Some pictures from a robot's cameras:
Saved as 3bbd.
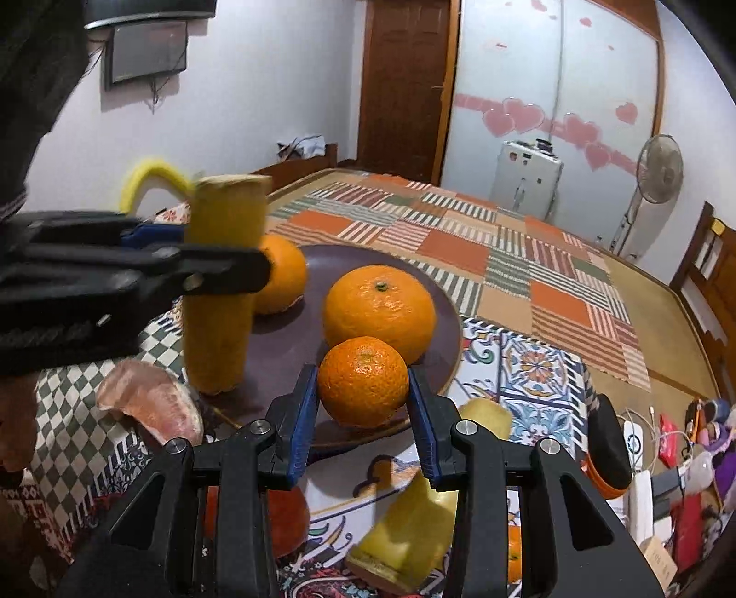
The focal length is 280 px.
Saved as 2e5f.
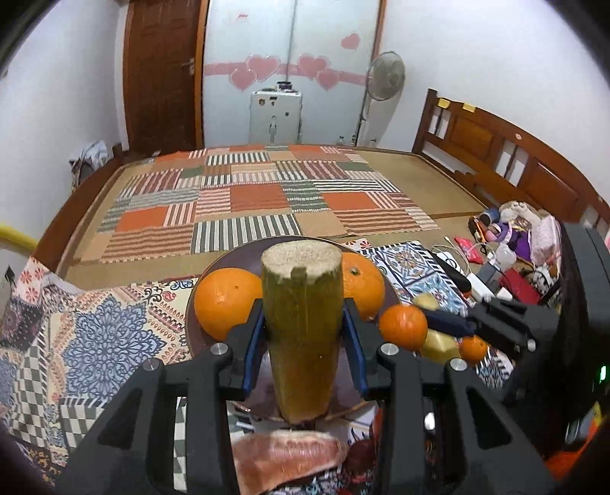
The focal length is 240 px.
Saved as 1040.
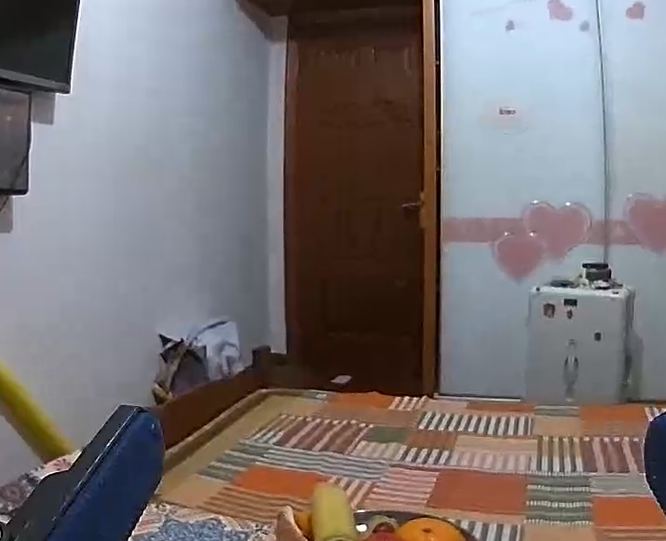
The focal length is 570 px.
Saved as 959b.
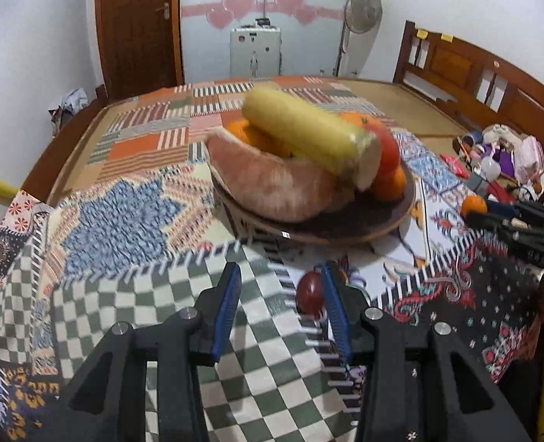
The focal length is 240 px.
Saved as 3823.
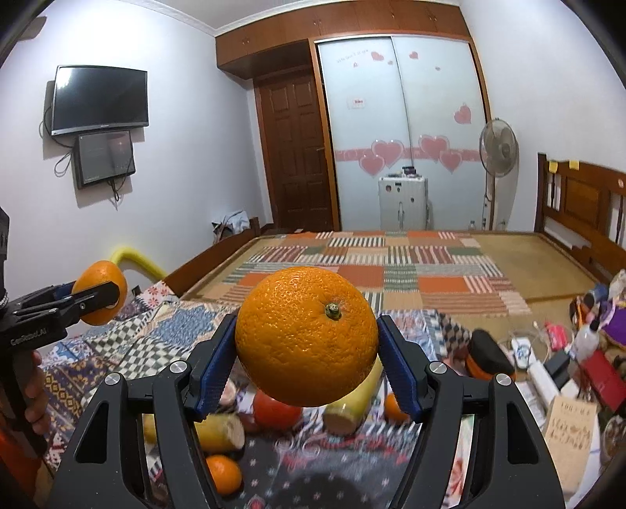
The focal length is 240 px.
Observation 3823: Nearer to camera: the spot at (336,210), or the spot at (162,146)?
spot at (162,146)
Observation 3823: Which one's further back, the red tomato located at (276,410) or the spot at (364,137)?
spot at (364,137)
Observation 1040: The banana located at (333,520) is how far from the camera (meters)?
0.445
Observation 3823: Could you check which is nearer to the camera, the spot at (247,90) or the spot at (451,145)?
spot at (451,145)
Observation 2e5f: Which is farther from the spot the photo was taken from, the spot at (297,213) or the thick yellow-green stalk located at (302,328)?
spot at (297,213)
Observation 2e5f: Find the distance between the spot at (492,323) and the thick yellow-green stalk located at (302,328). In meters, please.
0.140
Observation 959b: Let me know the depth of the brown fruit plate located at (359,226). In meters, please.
0.170
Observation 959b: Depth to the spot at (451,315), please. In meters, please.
0.131
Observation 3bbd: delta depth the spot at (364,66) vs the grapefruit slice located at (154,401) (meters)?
1.853
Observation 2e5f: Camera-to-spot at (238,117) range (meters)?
1.700
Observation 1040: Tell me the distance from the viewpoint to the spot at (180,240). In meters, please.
2.417
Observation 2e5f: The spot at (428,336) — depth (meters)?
0.181
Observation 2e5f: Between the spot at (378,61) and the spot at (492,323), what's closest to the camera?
spot at (492,323)
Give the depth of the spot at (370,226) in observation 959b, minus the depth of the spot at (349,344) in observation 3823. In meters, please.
0.082
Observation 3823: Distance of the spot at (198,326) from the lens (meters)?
0.388
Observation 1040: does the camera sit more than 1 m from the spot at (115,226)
yes
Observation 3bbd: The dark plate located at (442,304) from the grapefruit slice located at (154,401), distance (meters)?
0.207
